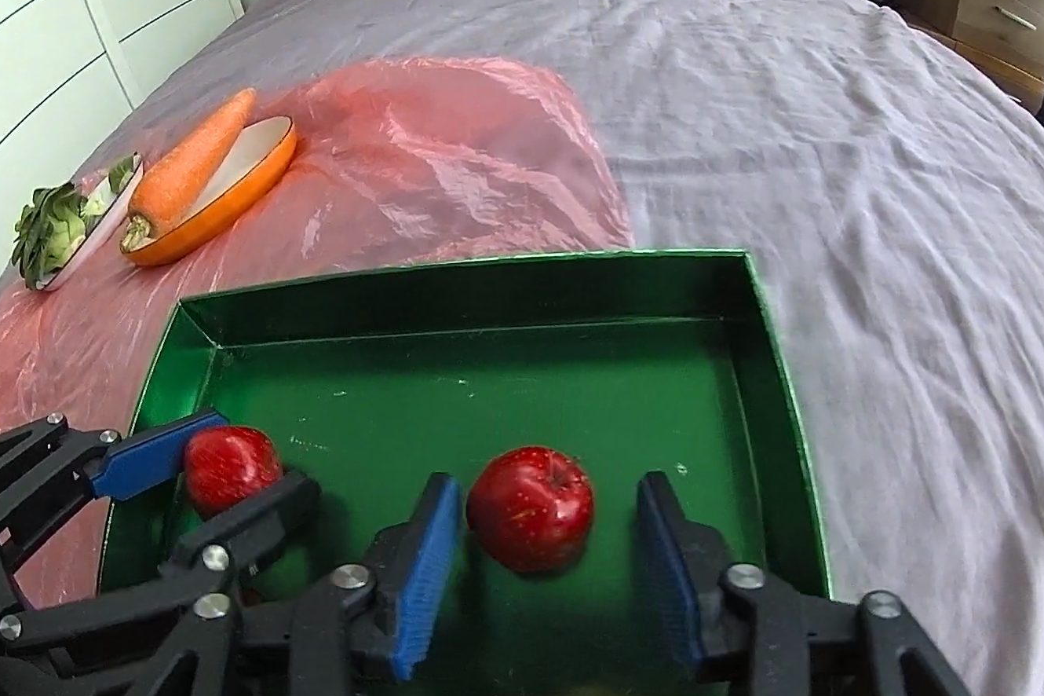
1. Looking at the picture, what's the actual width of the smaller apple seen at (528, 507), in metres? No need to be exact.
0.03 metres.
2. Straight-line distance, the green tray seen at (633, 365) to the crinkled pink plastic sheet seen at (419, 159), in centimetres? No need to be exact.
15 centimetres.
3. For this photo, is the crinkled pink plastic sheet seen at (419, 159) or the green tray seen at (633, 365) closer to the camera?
The green tray.
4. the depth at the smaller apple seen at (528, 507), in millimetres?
114 millimetres.
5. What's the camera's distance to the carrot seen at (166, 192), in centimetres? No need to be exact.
26 centimetres.
